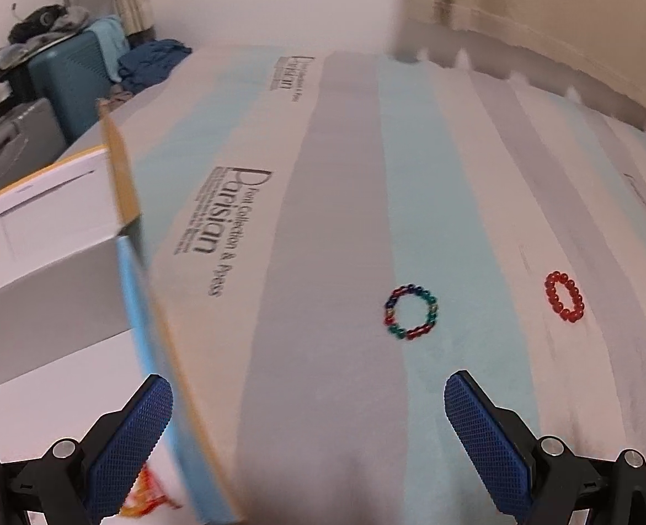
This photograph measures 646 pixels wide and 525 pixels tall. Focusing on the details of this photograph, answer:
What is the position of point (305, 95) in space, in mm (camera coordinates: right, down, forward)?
(-39, -407, 753)

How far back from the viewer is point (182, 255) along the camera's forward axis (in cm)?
39.3

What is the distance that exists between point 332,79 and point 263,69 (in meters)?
0.20

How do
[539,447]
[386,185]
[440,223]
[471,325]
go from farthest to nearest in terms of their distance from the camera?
[386,185] > [440,223] > [471,325] > [539,447]

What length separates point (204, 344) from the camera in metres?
0.31

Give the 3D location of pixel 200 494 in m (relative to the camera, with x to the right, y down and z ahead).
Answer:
(-0.059, 0.113, 0.130)

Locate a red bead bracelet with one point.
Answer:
[564,296]

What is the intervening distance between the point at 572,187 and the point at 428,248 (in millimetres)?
465

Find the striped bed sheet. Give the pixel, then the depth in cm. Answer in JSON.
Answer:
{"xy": [332, 188], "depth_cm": 50.0}

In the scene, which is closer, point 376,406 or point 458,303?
point 376,406

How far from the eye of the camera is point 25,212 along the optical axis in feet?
1.15

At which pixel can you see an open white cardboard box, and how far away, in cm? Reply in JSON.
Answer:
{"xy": [34, 321], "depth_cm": 23.5}

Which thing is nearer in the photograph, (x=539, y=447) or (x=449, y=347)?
(x=539, y=447)

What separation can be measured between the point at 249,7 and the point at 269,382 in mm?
1113

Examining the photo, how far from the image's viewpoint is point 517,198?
52.6cm

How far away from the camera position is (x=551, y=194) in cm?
54.9

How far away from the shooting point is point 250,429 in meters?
0.26

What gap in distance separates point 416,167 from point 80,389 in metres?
0.58

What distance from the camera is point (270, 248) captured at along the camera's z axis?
0.41 m

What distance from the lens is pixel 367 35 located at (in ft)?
3.01

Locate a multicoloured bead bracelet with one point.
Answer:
[410,311]
